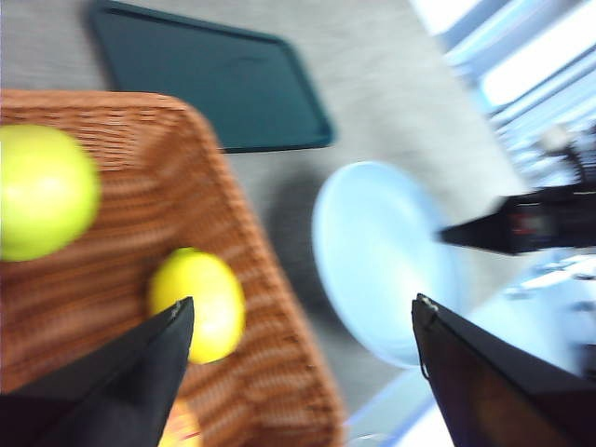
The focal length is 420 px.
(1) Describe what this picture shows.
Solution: A gripper's dark fingers reach over a brown basket holding rounded fruit-like objects, with a pale blue plate and a dark tray nearby on a grey surface.
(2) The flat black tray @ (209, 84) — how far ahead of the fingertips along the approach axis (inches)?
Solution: 14.3
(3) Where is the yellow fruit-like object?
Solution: In the brown basket
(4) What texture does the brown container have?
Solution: It has a woven, wicker-like texture.
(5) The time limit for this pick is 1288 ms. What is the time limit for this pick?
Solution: The time limit for this pick is 1288 ms.
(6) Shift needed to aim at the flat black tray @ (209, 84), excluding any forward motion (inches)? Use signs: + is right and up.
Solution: (-4.0, +2.1)
